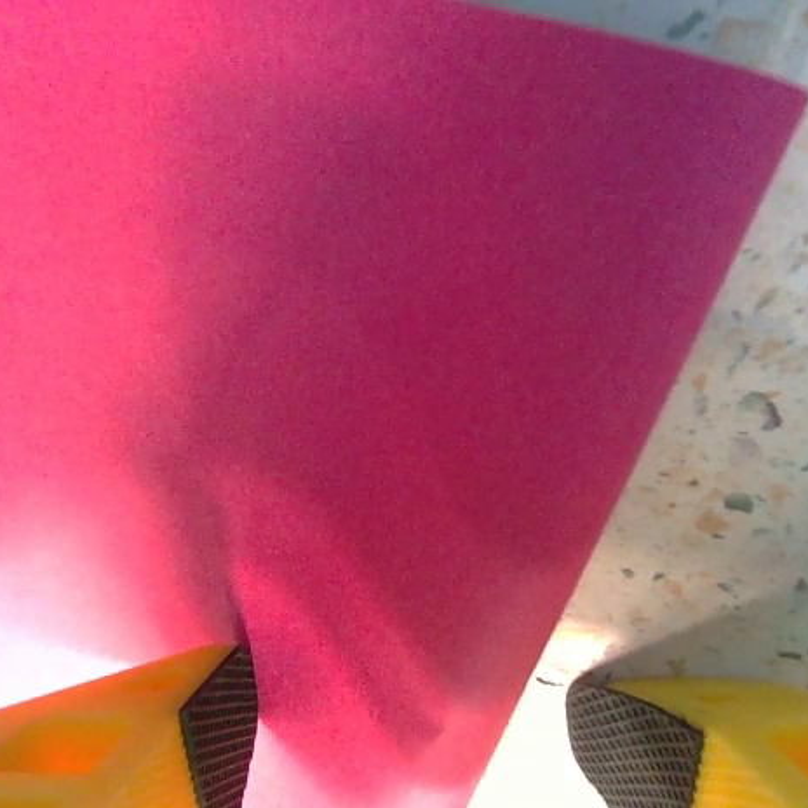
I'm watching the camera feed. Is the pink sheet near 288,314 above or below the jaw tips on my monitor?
Above
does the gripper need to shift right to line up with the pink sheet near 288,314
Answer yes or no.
No
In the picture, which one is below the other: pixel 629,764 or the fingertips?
Pixel 629,764
